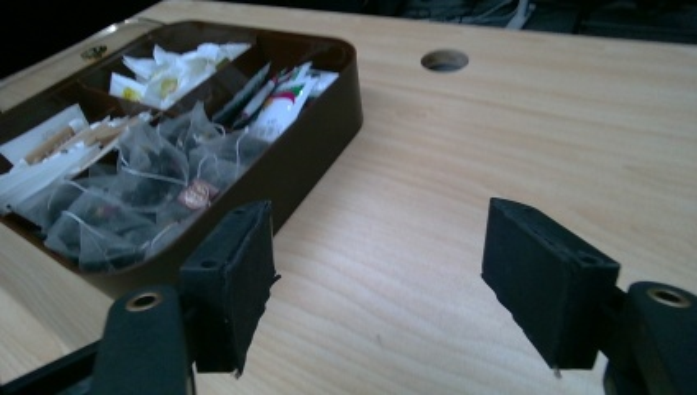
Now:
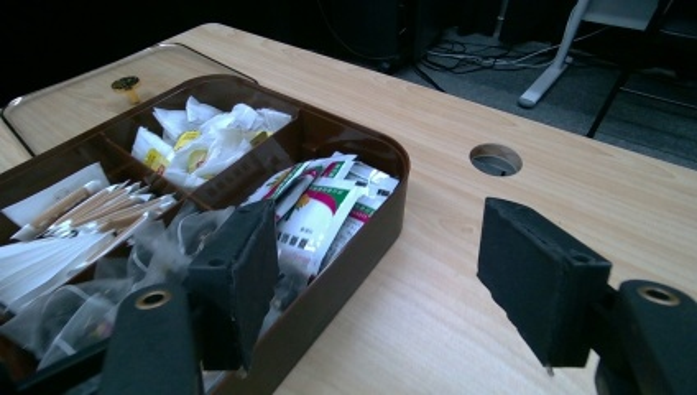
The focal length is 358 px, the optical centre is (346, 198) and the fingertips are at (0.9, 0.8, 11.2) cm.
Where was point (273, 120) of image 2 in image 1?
[234, 49]
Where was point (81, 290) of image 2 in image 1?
[79, 185]
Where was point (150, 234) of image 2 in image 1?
[133, 138]
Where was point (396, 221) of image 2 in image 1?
[353, 109]
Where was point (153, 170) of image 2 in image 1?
[130, 101]
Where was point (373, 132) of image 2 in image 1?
[323, 37]
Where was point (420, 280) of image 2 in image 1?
[381, 157]
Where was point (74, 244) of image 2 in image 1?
[66, 158]
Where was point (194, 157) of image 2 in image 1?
[166, 86]
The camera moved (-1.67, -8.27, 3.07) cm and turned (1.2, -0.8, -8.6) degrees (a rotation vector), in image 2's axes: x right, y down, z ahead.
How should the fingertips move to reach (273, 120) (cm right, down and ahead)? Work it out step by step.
Same point in image 1: (234, 49)
Lens distortion: small
With the camera's turn undone = (234, 49) rotated by (-1.2, 0.8, 8.6) degrees = (263, 44)
Shift in y = 44 - 120 = -76 px
Pixels from centre = 44 - 198 = -154 px
Depth = (focal length * move down - pixels from centre * move ahead) / shift = (358 * (-8.27) - (-154) * 3.07) / (-76) = (-2960.66 - (-472.78)) / (-76) = -2487.88 / (-76) = 32.7 cm
Right of the camera = (x - centre x) * depth / focal length = (273 - 346) * 32.7 / 358 = -6.7 cm
Down from the camera = (y - centre y) * depth / focal length = (120 - 198) * 32.7 / 358 = -7.1 cm
From the fingertips = (right, down, depth) - fingertips = (-6.7, -7.1, 32.7) - (0.9, 0.8, 11.2) = (-7.6, -7.9, 21.5) cm
Would closing now pinch that exact spot? no
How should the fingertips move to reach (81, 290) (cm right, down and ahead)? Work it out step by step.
Same point in image 1: (79, 185)
Lens distortion: small
With the camera's turn undone = (79, 185) rotated by (-1.2, 0.8, 8.6) degrees = (91, 154)
Shift in y = 154 - 290 = -136 px
Pixels from centre = 154 - 198 = -44 px
Depth = (focal length * move down - pixels from centre * move ahead) / shift = (358 * (-8.27) - (-44) * 3.07) / (-136) = (-2960.66 - (-135.08)) / (-136) = -2825.58 / (-136) = 20.8 cm
Right of the camera: about -15.6 cm
Down from the camera: about 5.4 cm
From the fingertips = (right, down, depth) - fingertips = (-15.6, 5.4, 20.8) - (0.9, 0.8, 11.2) = (-16.5, 4.6, 9.6) cm
Would closing now pinch that exact spot? no
